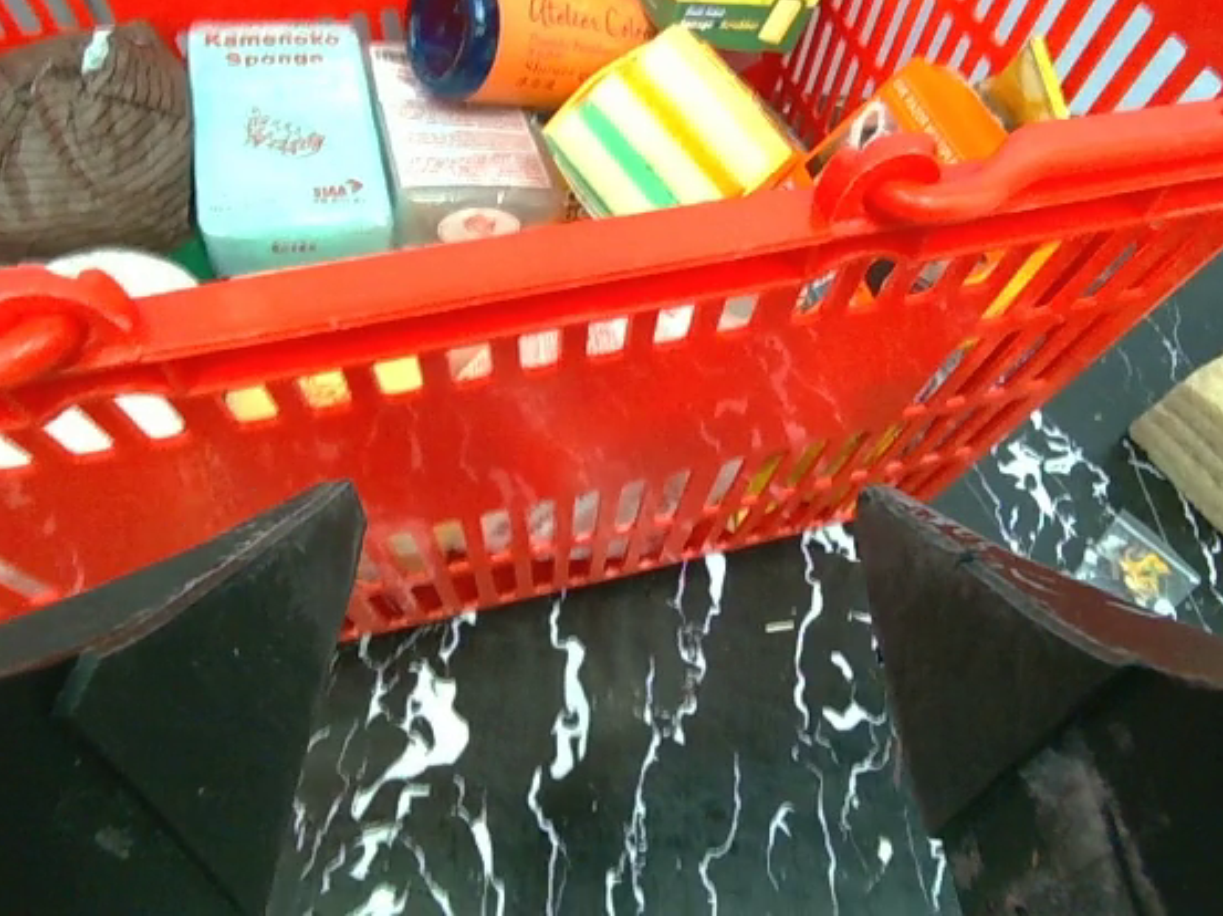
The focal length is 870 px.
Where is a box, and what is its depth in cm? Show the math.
Position in the image: (288, 162)
Edge pixels: (196, 153), (375, 125)
Apparent size = √((375 - 196)² + (153 - 125)²) = 181 px
Actual size ≈ 6.9 cm
Depth = focal length · actual size / apparent size = 870 · 6.9 / 181 = 33.2 cm
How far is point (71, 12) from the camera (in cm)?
36.7
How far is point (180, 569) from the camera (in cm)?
10.2
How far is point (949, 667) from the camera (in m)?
0.11
